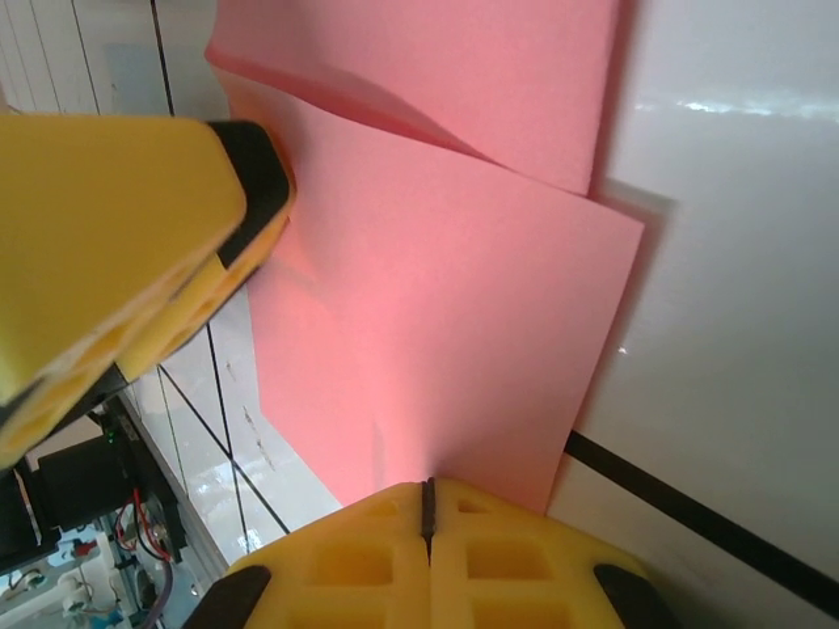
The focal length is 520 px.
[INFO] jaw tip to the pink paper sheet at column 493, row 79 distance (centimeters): 7.1
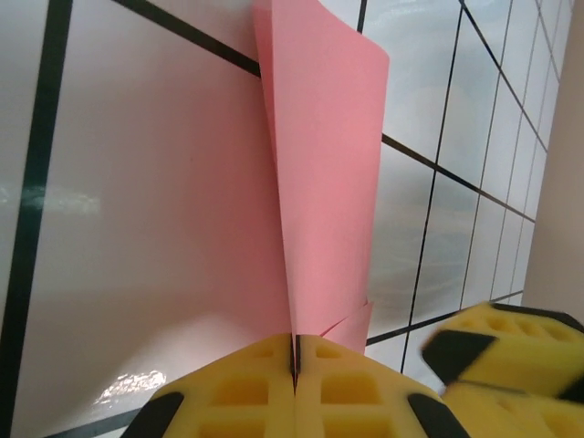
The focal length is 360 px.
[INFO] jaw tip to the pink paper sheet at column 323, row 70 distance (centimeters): 9.3
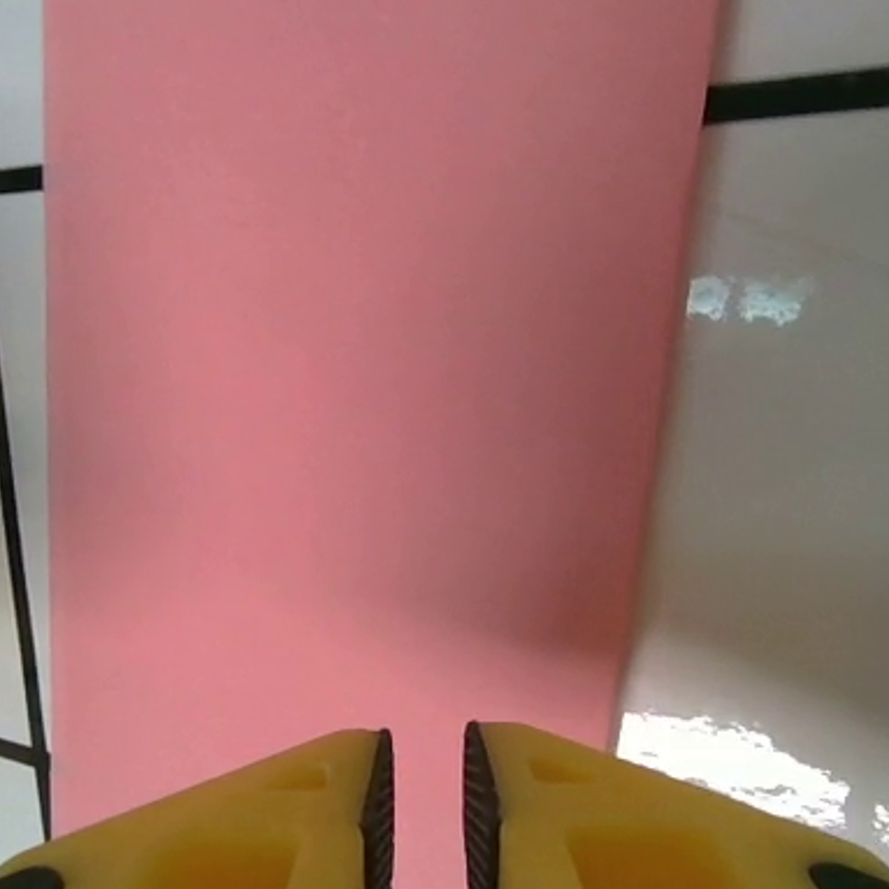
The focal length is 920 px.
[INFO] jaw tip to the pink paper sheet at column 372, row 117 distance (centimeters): 7.6
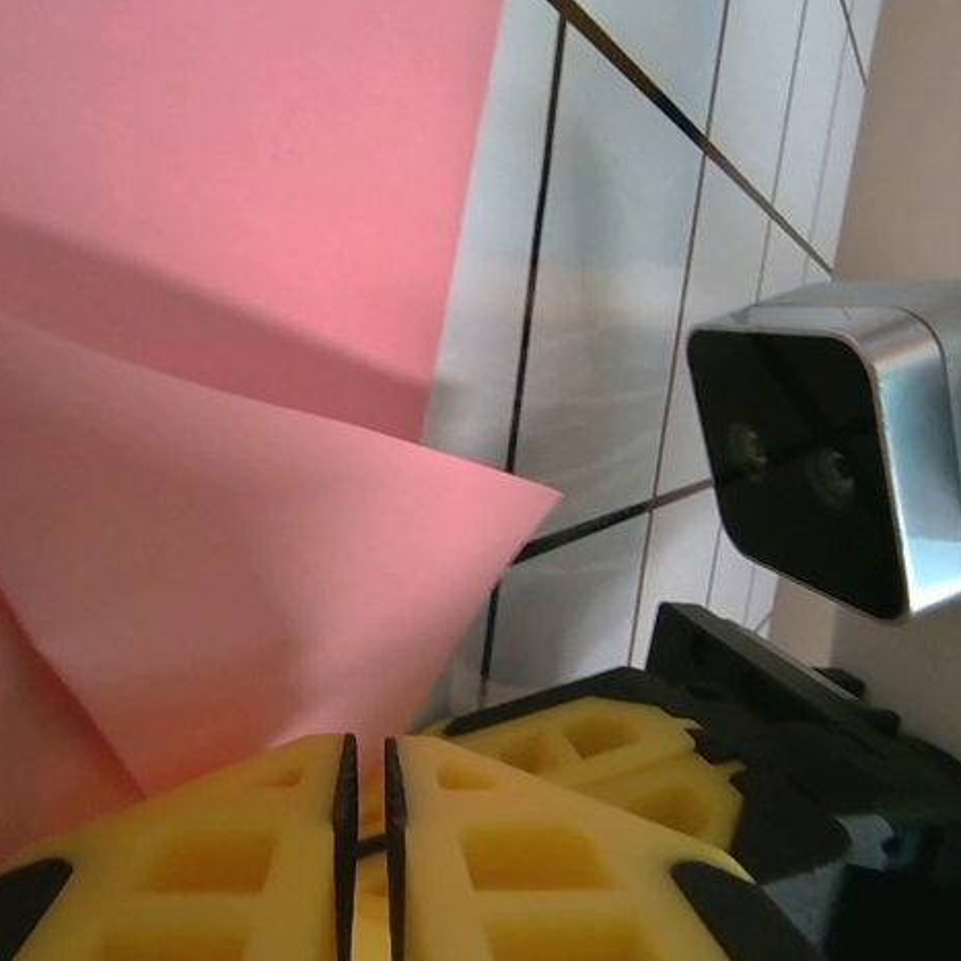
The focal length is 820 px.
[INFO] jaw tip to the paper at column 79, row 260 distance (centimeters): 6.3
